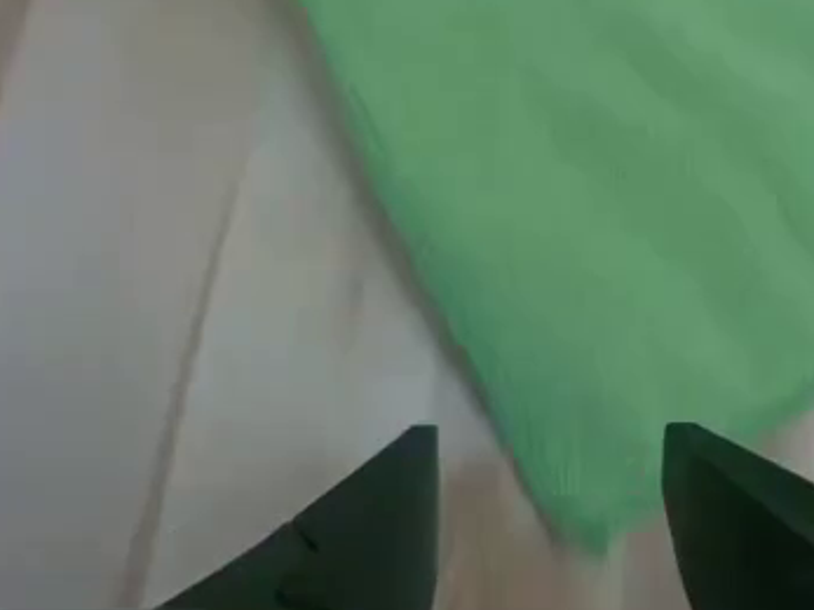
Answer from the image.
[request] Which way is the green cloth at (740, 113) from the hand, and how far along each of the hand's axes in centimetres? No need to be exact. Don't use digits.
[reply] Right: five centimetres / up: four centimetres / forward: nine centimetres.
